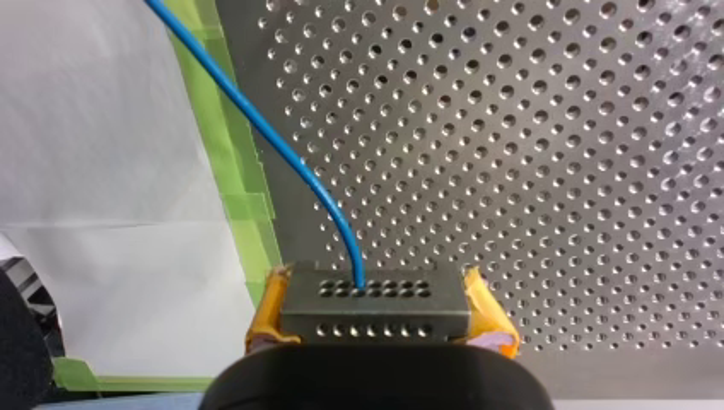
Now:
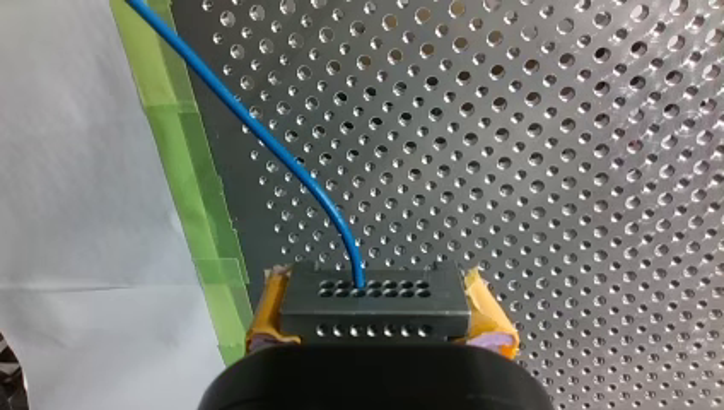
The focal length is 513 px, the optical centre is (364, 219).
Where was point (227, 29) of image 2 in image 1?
out of view
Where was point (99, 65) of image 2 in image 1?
out of view
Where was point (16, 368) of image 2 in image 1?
[51, 309]
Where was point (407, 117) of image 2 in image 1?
[438, 41]
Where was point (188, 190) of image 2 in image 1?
[215, 122]
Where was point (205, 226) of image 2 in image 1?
[232, 160]
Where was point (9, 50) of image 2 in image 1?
out of view
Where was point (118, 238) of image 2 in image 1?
[146, 173]
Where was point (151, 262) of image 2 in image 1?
[178, 197]
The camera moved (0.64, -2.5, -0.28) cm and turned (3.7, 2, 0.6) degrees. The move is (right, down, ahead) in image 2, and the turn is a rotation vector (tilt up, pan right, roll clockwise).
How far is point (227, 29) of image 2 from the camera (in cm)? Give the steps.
Same point in image 1: out of view, so can't triangulate
Depth by eye: about 32.8 cm
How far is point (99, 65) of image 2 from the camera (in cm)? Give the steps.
Same point in image 1: out of view, so can't triangulate
Depth by eye: about 35.4 cm
